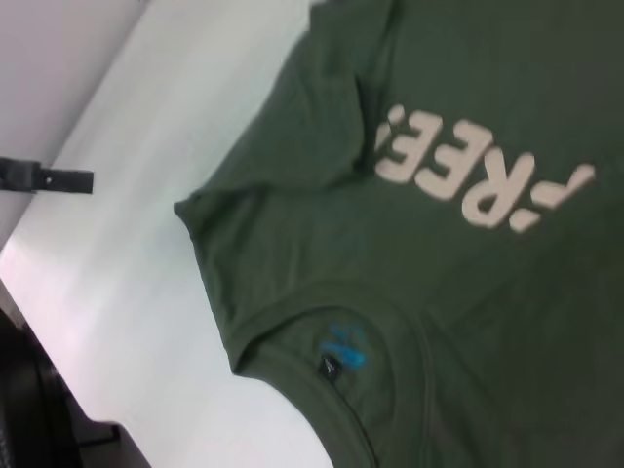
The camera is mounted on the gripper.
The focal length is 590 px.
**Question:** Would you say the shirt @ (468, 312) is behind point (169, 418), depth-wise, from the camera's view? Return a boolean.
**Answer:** False

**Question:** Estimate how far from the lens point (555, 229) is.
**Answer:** Around 13.0 inches.

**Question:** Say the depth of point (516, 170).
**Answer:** 14.2 inches from the camera.

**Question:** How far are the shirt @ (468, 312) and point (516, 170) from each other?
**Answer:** Close to 3.6 inches.

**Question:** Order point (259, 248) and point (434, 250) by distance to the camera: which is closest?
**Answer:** Pretty sure it's point (434, 250).

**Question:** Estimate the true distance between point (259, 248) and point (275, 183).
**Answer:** Roughly 2.1 inches in a straight line.

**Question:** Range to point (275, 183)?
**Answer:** Close to 19.0 inches.

